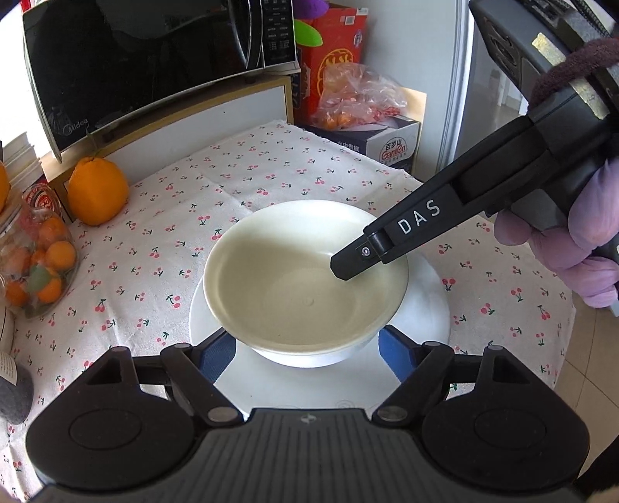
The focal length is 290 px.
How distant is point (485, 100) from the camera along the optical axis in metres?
0.62

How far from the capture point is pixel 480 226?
294 millimetres

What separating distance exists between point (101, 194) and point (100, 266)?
106mm

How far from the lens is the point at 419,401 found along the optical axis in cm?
6.4

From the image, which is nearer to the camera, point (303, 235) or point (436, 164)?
point (303, 235)

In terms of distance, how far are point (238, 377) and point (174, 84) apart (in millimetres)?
416

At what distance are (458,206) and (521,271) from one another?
238 millimetres

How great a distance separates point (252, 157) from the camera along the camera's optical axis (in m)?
0.43

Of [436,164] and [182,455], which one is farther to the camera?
[436,164]

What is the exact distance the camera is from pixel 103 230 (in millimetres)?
324

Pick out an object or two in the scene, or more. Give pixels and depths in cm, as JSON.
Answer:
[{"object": "black microwave", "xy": [147, 62], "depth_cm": 29.3}]

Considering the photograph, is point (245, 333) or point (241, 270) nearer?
point (245, 333)

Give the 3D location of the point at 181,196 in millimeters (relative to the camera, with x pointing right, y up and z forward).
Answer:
(-174, 92, 365)

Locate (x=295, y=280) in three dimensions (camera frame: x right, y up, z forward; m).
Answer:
(-0.007, -0.011, 0.184)

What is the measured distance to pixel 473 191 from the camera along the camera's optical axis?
0.08m

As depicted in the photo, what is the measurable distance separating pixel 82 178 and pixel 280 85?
0.43 m

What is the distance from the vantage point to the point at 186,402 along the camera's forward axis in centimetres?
6.5

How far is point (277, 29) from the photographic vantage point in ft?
1.26
